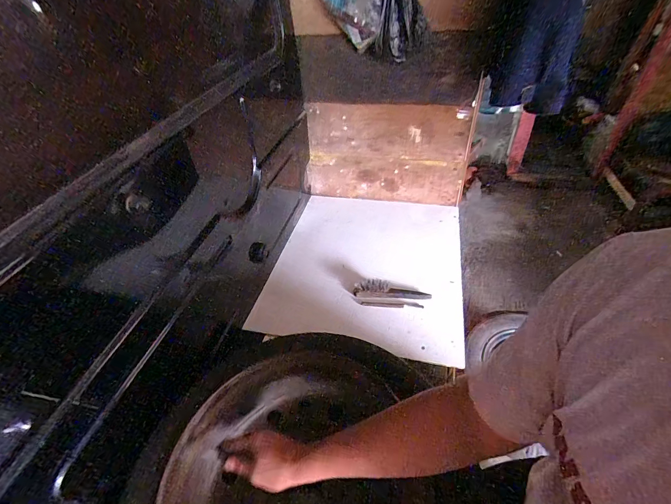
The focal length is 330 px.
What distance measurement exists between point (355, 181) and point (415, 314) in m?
0.561

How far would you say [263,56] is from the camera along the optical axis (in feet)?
3.134

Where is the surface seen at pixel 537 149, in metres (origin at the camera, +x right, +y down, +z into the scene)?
(1.359, -0.692, 2.214)

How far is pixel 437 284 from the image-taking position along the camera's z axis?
36.85 inches

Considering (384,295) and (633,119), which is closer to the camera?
(384,295)

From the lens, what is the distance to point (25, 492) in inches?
16.61

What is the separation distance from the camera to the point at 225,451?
50.0cm

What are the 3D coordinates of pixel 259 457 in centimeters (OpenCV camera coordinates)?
(-10.7, 29.0, 46.2)

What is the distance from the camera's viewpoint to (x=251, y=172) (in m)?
0.838

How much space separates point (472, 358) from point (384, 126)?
801 millimetres

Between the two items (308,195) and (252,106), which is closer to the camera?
(252,106)

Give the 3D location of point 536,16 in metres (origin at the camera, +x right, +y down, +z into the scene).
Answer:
(0.401, -0.469, 0.655)

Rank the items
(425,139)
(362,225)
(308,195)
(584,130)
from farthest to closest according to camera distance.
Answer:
(584,130), (308,195), (362,225), (425,139)

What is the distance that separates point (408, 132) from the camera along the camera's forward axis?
103.7cm

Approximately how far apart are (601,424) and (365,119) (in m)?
0.991

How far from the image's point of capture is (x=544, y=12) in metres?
0.655

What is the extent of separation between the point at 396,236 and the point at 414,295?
28.1cm

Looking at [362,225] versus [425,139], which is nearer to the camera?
[425,139]

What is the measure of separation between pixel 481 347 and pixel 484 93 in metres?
0.787

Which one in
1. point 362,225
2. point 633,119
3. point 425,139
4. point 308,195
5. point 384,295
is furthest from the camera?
point 633,119

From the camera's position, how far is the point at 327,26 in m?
0.964

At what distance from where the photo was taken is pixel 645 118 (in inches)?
57.72

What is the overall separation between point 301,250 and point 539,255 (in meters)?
1.479
